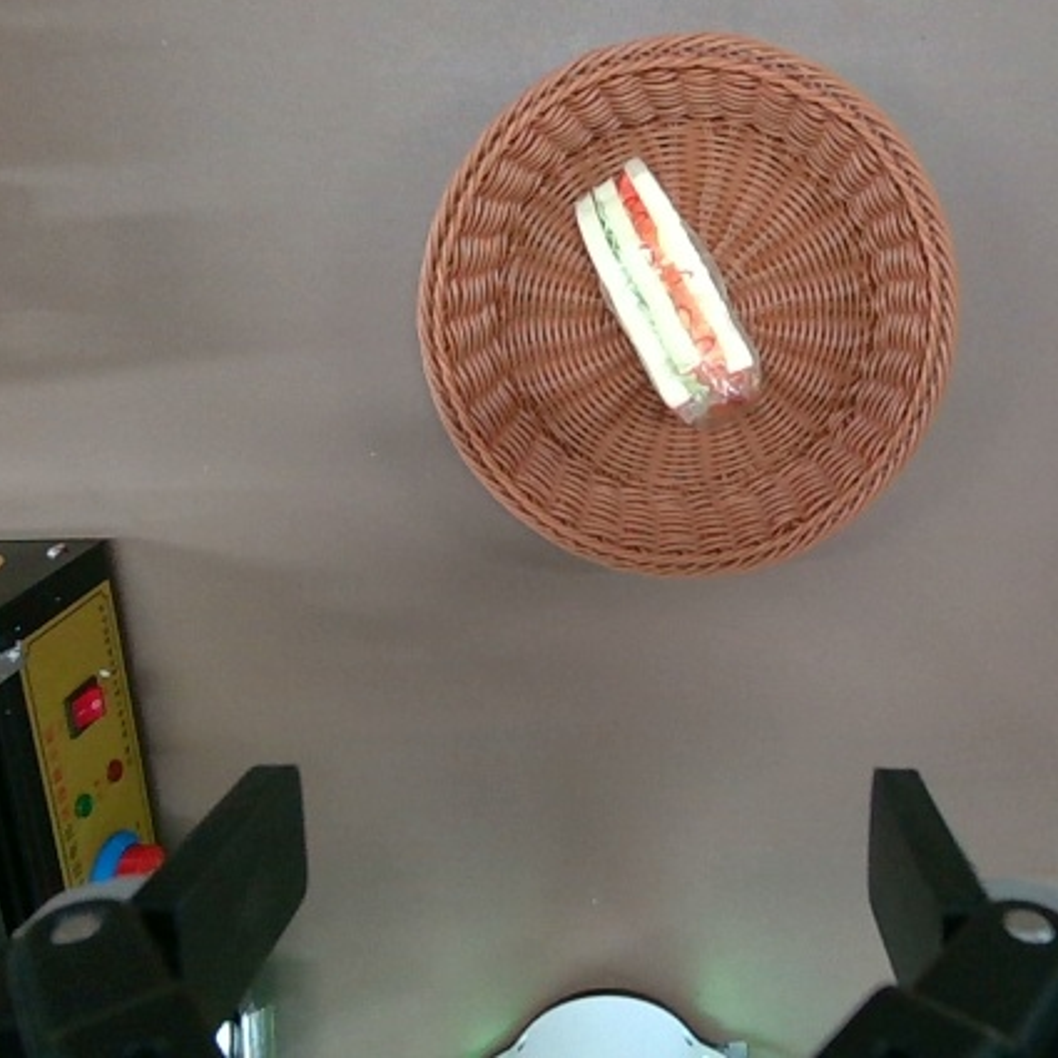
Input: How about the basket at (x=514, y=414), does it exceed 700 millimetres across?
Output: no
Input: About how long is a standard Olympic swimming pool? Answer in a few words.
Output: 50 metres
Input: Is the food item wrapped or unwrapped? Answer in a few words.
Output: Wrapped in clear plastic
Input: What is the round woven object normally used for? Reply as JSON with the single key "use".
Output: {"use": "holding or carrying things such as food"}
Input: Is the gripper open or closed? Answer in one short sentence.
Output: The gripper is open.
